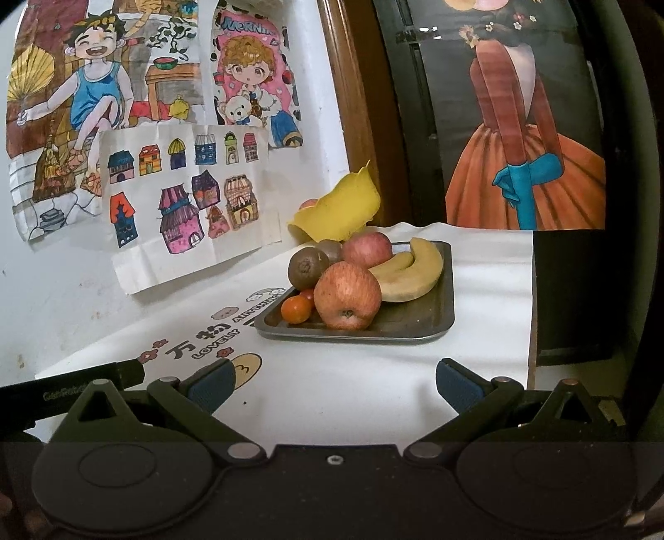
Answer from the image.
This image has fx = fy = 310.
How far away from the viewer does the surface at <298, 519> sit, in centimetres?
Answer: That's 4 cm.
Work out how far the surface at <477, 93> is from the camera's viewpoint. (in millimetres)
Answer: I'd say 744 mm.
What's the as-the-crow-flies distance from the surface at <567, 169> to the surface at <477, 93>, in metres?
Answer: Close to 0.37 m.
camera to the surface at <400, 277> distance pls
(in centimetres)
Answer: That's 34 cm.
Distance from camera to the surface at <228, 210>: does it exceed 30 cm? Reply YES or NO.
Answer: YES
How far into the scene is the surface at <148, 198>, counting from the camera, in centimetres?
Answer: It's about 42 cm away.
